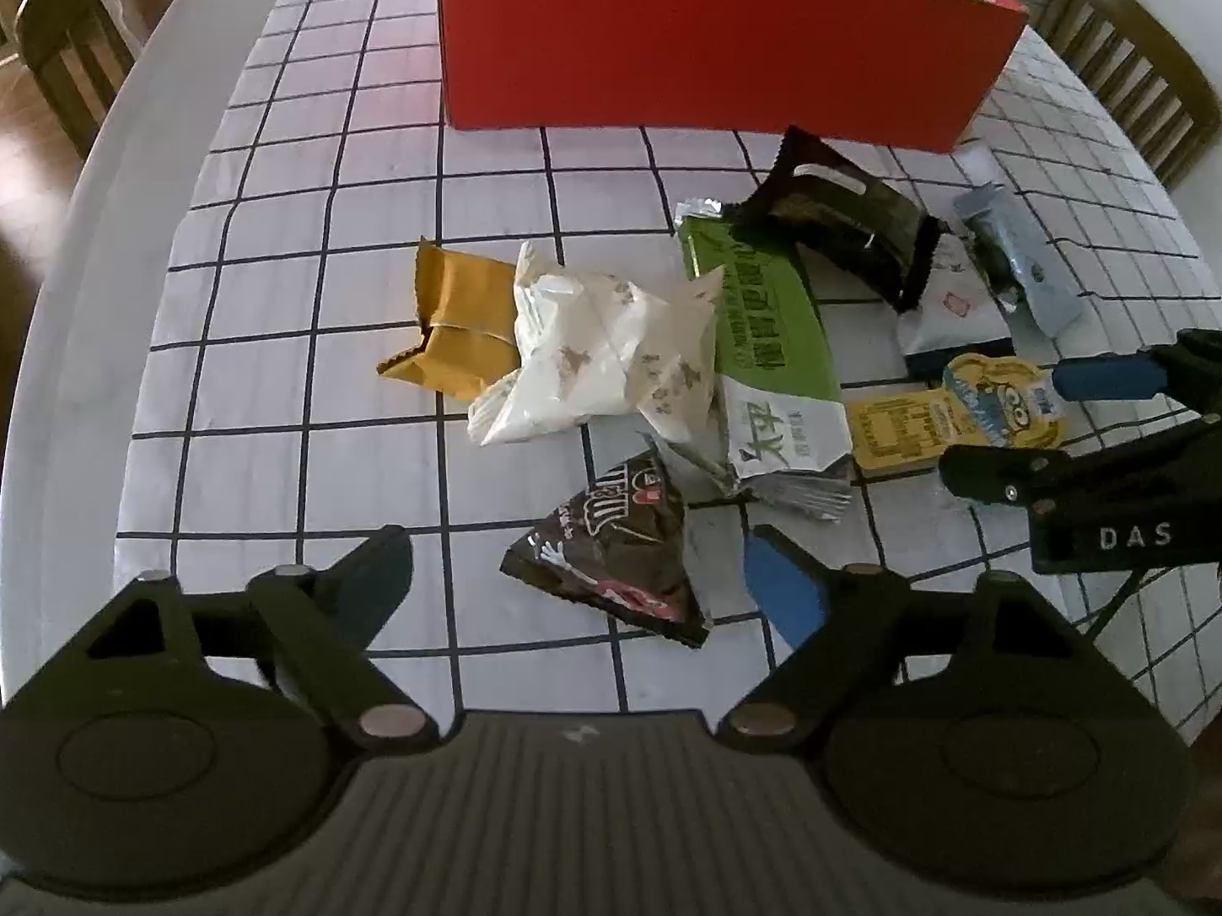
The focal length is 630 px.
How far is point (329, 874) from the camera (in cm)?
3.6
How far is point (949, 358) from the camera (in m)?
0.223
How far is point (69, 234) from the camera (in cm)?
23.8
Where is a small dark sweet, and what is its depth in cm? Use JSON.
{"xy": [611, 551], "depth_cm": 13.9}
